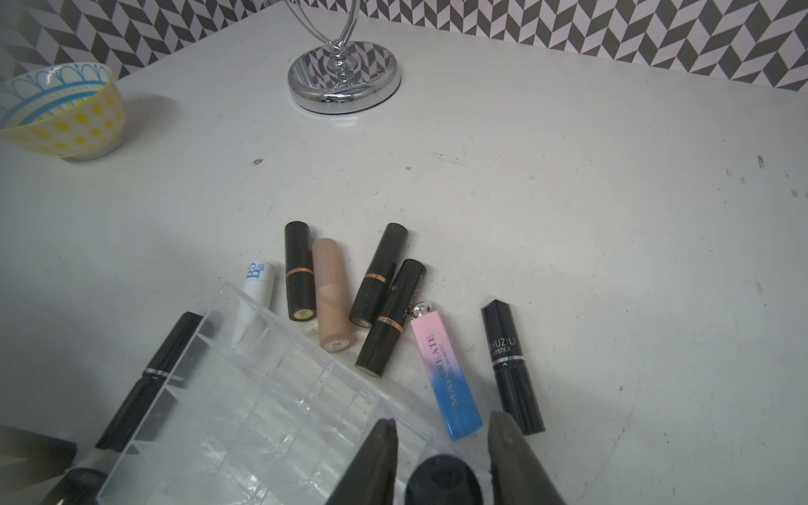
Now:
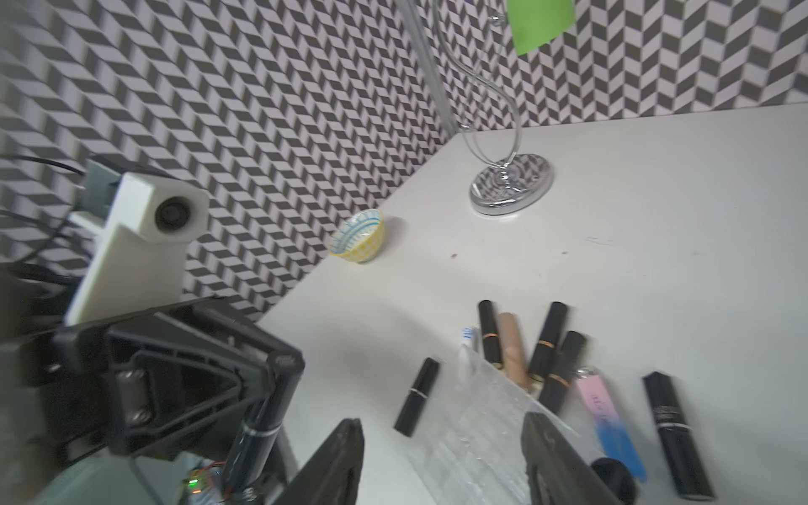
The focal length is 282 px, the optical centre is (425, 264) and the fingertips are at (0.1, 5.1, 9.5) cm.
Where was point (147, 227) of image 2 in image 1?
out of view
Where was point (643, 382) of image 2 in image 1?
[482, 314]
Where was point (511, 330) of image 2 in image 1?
[331, 261]
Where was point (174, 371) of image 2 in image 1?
out of view
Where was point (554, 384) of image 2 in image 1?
[383, 329]
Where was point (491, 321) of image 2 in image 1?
[303, 251]
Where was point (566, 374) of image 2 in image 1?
[399, 315]
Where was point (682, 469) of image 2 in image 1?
[515, 404]
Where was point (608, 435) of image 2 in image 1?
[444, 384]
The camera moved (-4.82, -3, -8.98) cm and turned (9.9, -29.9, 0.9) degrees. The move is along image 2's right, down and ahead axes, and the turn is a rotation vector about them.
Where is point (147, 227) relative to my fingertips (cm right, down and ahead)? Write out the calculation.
In image 1: out of view, so can't triangulate
Depth ≈ 15.0 cm
Right of the camera ≈ -15.0 cm
Down from the camera ≈ -1.9 cm
From the fingertips = (right, down, depth) - fingertips = (-15.0, -1.9, 15.0) - (0.1, 5.1, 9.5) = (-15.1, -7.0, 5.5) cm
Between the fingers? no
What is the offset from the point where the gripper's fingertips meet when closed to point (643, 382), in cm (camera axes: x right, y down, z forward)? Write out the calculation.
In image 1: (482, 314)
Lens distortion: small
Corrected for the turn = (482, 314) rotated by (-9.9, 29.9, -0.9) degrees = (685, 390)
Disparity in x = 685 - 643 = 42 px
Pixels from centre = 685 - 425 = 260 px
Depth = (focal length × move right - pixels from centre × move ahead) / disparity = (282 × (-4.82) - 260 × (-8.98)) / 42 = (-1359.24 - (-2334.8)) / 42 = 975.56 / 42 = 23.2 cm
Right of the camera ≈ 17.8 cm
Down from the camera ≈ 9.0 cm
From the fingertips = (right, down, depth) - fingertips = (17.8, 9.0, 23.2) - (0.1, 5.1, 9.5) = (17.7, 3.9, 13.7) cm
Between the fingers? no
